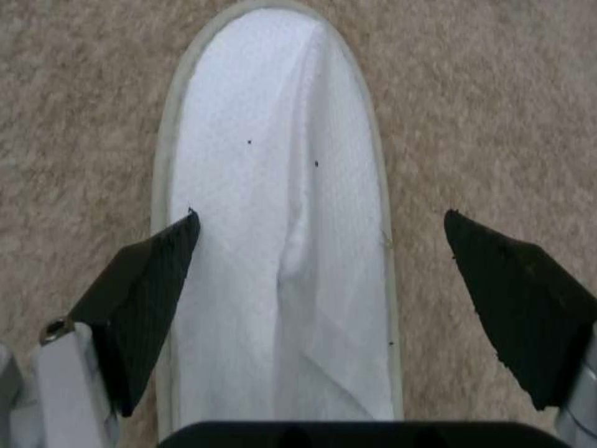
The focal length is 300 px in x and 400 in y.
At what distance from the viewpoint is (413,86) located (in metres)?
0.173

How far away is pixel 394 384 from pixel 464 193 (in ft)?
0.280

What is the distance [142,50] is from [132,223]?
6.5cm

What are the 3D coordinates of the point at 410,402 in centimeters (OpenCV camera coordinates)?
(4.5, 5.5, 12.2)

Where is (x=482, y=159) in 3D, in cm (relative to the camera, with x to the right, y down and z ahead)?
(10.4, -2.8, 17.0)

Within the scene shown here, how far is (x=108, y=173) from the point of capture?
118 mm

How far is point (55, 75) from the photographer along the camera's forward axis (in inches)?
4.89

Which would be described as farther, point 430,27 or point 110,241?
point 430,27

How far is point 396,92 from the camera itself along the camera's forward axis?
0.168 metres

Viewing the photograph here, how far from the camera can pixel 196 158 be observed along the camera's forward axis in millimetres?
129

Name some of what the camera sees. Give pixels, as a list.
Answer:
- slipper (280, 218)

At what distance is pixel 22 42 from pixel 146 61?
0.048 m

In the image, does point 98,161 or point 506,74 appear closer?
point 98,161

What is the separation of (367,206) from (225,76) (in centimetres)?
8.3

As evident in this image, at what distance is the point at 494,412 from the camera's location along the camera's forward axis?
129 millimetres

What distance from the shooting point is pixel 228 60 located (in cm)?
14.4

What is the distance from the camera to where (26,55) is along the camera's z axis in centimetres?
12.4

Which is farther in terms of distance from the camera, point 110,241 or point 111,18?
point 111,18
